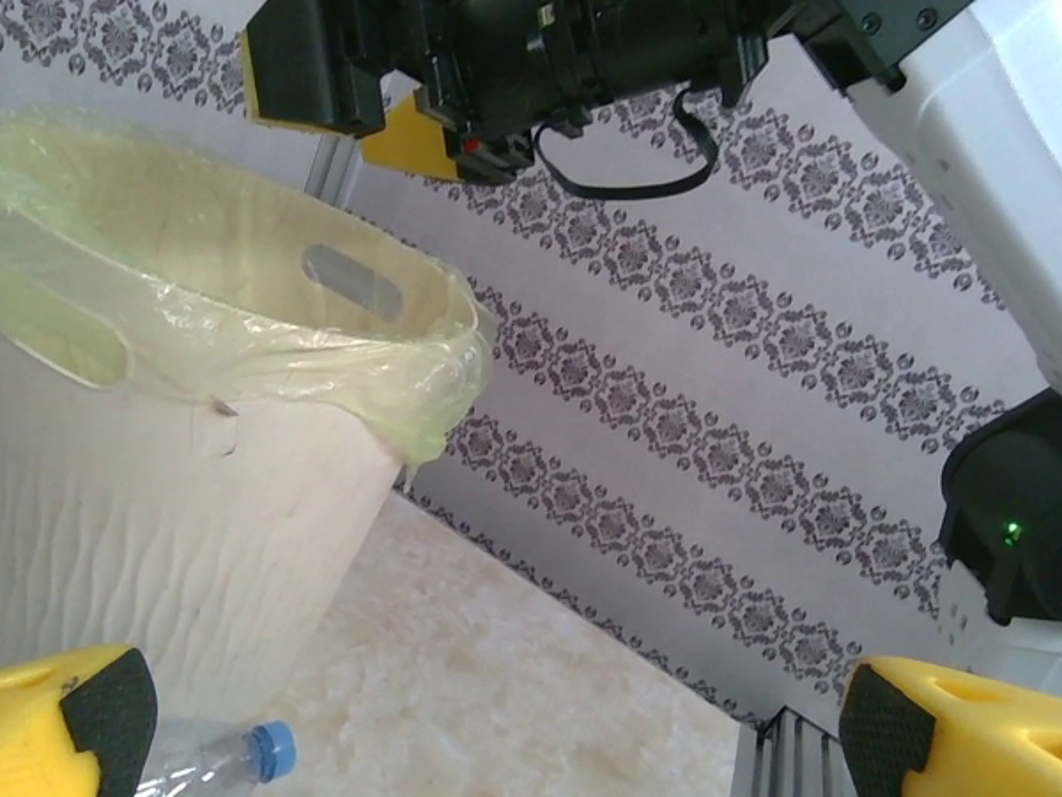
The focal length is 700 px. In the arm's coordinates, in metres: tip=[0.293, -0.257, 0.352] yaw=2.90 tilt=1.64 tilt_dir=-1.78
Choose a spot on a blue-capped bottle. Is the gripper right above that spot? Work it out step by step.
Blue-capped bottle: pixel (220, 780)
Spot straight below the gripper: below the picture
Error right in the picture ≈ -0.038 m
Error up in the picture ≈ 0.214 m
Picture right, in the arm's axes = (cos(yaw), sin(yaw)) = (cos(2.90), sin(2.90)) = (-0.971, 0.239)
Picture up, in the arm's axes = (-sin(yaw), cos(yaw)) = (-0.239, -0.971)
Move = error right × picture right + error up × picture up = -0.038 × (-0.971, 0.239) + 0.214 × (-0.239, -0.971) = (-0.014, -0.217) m
Target = tip + move = (0.293, -0.257) + (-0.014, -0.217) = (0.279, -0.474) m
Distance to move = √((-0.014)² + (-0.217)²) = 0.217 m
Lined up (within 0.02 m)? 0.217 ≥ 0.02, so no
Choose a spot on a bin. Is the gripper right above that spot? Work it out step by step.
Bin: pixel (167, 532)
Spot straight below the gripper: below the picture
Error right in the picture ≈ -0.102 m
Error up in the picture ≈ 0.204 m
Picture right, in the arm's axes = (cos(yaw), sin(yaw)) = (cos(2.90), sin(2.90)) = (-0.971, 0.239)
Picture up, in the arm's axes = (-sin(yaw), cos(yaw)) = (-0.239, -0.971)
Move = error right × picture right + error up × picture up = -0.102 × (-0.971, 0.239) + 0.204 × (-0.239, -0.971) = (0.050, -0.222) m
Target = tip + move = (0.293, -0.257) + (0.050, -0.222) = (0.343, -0.479) m
Distance to move = √(0.050² + (-0.222)²) = 0.228 m
Lined up (within 0.02 m)? 0.228 ≥ 0.02, so no
